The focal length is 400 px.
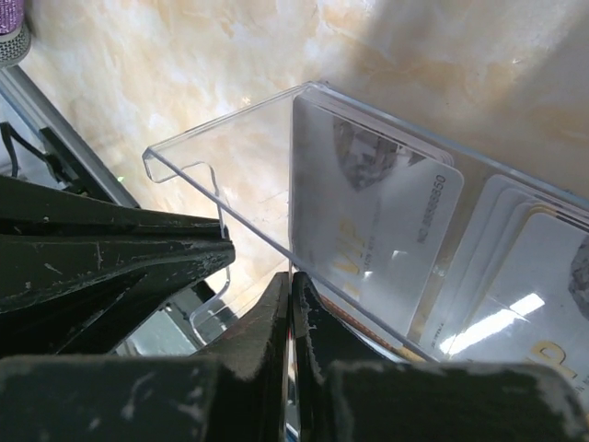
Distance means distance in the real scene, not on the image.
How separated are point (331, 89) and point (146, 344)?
0.62 metres

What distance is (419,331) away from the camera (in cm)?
15.1

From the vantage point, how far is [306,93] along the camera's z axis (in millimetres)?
136

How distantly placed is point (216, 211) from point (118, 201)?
17.8 cm

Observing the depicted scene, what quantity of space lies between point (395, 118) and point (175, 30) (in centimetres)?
11.6

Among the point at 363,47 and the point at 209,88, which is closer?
the point at 363,47

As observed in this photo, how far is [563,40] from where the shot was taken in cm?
8.1

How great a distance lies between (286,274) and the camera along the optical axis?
0.14m

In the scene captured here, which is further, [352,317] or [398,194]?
[352,317]

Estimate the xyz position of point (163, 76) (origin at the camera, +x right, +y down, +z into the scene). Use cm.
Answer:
(-6.7, -7.4, 20.6)

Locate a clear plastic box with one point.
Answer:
(189, 147)

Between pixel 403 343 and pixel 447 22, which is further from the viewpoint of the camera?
pixel 403 343

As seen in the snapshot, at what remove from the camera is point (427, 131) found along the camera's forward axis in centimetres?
11.4

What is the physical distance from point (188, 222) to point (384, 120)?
0.07m

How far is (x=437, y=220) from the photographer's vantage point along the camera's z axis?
0.12 m

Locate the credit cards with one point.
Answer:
[547,304]

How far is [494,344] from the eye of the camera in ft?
0.40

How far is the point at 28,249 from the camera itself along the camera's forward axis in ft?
0.29

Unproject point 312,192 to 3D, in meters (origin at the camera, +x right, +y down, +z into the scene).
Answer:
(0.007, -0.011, 0.157)
